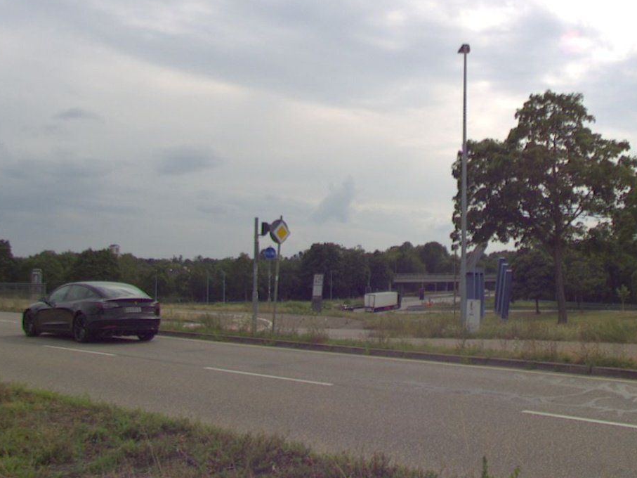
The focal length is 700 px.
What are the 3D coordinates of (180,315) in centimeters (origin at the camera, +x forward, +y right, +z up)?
(1640, -311, -171)

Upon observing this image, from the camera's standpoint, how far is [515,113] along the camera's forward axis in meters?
32.5

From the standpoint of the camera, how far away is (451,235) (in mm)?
32908

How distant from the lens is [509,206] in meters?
29.7

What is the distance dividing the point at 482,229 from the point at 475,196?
637 centimetres

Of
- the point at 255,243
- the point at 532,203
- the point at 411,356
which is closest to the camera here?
the point at 411,356

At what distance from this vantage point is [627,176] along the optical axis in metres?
28.6

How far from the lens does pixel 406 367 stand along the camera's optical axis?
1216 centimetres

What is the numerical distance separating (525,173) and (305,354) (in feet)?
58.7

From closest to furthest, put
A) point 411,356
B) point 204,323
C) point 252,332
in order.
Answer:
point 411,356 < point 252,332 < point 204,323

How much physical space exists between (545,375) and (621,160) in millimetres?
20904

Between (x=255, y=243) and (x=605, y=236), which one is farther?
(x=605, y=236)

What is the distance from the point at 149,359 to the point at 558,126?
22901mm

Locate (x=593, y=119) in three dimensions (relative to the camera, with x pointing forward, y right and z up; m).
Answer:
(32.44, 13.18, 5.56)

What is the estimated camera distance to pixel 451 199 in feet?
119

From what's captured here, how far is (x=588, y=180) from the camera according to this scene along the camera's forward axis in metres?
29.1

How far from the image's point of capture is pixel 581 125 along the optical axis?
33.4 meters

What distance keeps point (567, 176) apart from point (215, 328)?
20893 mm

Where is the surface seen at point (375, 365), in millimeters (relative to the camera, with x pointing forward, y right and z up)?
(12376, 1022, -2181)

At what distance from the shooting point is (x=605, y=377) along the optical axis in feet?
35.9

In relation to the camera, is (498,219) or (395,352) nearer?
(395,352)

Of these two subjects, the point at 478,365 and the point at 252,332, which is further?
the point at 252,332

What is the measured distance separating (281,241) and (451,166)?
1663 cm
